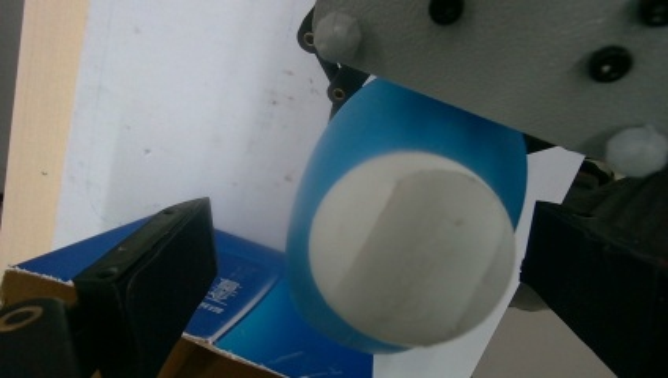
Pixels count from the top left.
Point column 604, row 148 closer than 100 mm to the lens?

Yep.

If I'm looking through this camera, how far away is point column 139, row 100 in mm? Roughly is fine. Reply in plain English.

Seen from the camera, point column 139, row 100 lies at a depth of 354 mm.

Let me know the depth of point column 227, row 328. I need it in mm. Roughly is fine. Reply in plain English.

The camera depth at point column 227, row 328 is 228 mm.

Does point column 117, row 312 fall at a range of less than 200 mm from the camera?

Yep.

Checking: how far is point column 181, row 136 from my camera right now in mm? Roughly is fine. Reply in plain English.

Measured from the camera, point column 181, row 136 is 356 mm away.

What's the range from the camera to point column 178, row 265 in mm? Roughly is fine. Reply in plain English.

The z-distance from the camera to point column 178, row 265 is 92 mm.

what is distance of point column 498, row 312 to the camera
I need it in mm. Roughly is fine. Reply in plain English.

The distance between the lens and point column 498, row 312 is 355 mm.

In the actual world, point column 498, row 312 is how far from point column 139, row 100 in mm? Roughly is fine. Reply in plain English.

The distance separating point column 498, row 312 and point column 139, row 100 is roughly 435 mm.

